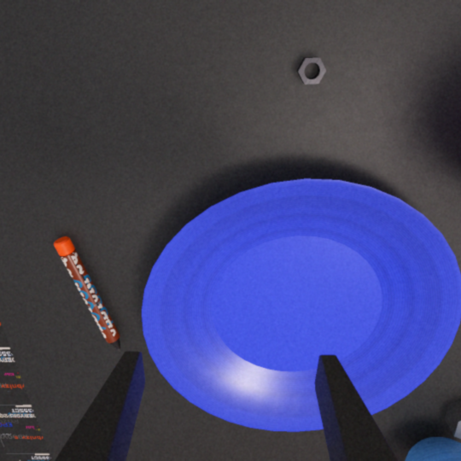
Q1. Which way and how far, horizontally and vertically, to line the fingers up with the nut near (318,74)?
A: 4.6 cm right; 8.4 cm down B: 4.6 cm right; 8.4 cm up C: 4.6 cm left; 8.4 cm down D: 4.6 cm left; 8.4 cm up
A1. B

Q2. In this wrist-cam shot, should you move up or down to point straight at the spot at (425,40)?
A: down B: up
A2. B

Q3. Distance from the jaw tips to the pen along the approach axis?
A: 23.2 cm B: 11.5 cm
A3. B

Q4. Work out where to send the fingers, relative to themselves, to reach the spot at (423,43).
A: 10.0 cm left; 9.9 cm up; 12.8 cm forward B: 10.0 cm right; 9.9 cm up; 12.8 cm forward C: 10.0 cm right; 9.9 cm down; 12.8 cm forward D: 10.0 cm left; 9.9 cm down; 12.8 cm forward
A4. B

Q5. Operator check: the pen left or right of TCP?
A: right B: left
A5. B

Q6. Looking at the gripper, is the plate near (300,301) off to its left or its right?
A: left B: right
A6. B

